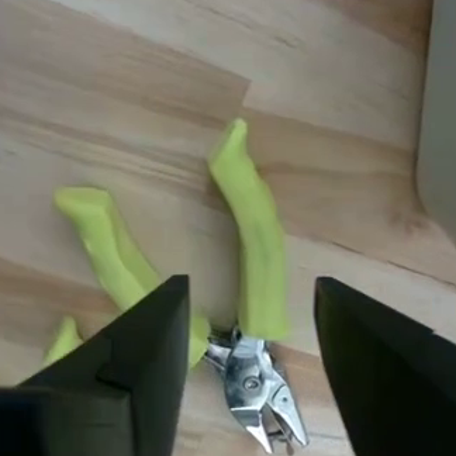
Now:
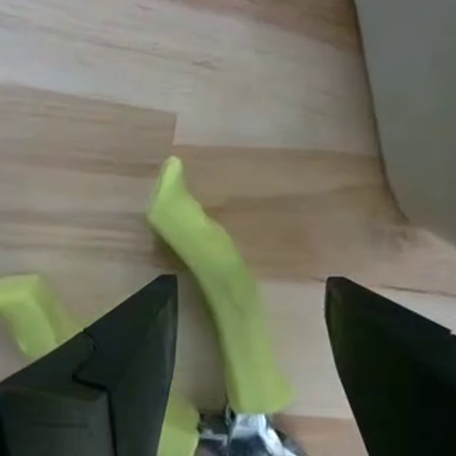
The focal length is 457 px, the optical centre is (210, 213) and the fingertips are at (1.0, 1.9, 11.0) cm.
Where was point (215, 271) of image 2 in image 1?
[252, 221]
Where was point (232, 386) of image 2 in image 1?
[244, 312]
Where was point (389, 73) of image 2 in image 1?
[442, 88]
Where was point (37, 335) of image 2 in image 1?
[101, 241]
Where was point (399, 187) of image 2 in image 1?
[423, 185]
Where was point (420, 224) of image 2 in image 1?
[433, 217]
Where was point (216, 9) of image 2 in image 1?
out of view
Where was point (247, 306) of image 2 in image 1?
[272, 253]
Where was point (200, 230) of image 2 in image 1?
[249, 189]
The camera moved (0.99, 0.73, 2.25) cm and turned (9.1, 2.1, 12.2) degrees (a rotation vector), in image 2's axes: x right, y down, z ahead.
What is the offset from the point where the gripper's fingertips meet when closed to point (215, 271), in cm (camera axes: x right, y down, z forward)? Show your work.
Match in image 1: (252, 221)
Lens distortion: small
Without the rotation = (252, 221) rotated by (-9.1, -2.1, -12.2) degrees = (244, 286)
Parallax in x = 244 - 215 = 29 px
Pixels from centre = 244 - 210 = 34 px
Depth = (focal length × move right - pixels from centre × move ahead) / parallax = (457 × 0.99 - 34 × 2.25) / 29 = (452.43 - 76.5) / 29 = 375.93 / 29 = 13.0 cm
Right of the camera = (x - centre x) × depth / focal length = (215 - 210) × 13.0 / 457 = 0.1 cm
Down from the camera = (y - centre y) × depth / focal length = (271 - 213) × 13.0 / 457 = 1.6 cm
From the fingertips = (right, down, depth) - fingertips = (0.1, 1.6, 13.0) - (1.0, 1.9, 11.0) = (-0.9, -0.3, 2.0) cm
If I closed now, would that point be between the fingertips? no
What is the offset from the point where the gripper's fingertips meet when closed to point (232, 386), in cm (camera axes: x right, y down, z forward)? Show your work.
Match in image 1: (244, 312)
Lens distortion: small
Without the rotation = (244, 312) rotated by (-9.1, -2.1, -12.2) degrees = (257, 382)
Parallax in x = 257 - 232 = 25 px
Pixels from centre = 257 - 210 = 47 px
Depth = (focal length × move right - pixels from centre × move ahead) / parallax = (457 × 0.99 - 47 × 2.25) / 25 = (452.43 - 105.75) / 25 = 346.68 / 25 = 13.9 cm
Right of the camera = (x - centre x) × depth / focal length = (232 - 210) × 13.9 / 457 = 0.7 cm
Down from the camera = (y - centre y) × depth / focal length = (386 - 213) × 13.9 / 457 = 5.3 cm
From the fingertips = (right, down, depth) - fingertips = (0.7, 5.3, 13.9) - (1.0, 1.9, 11.0) = (-0.3, 3.4, 2.9) cm
If I closed now, would that point be between the fingertips? no
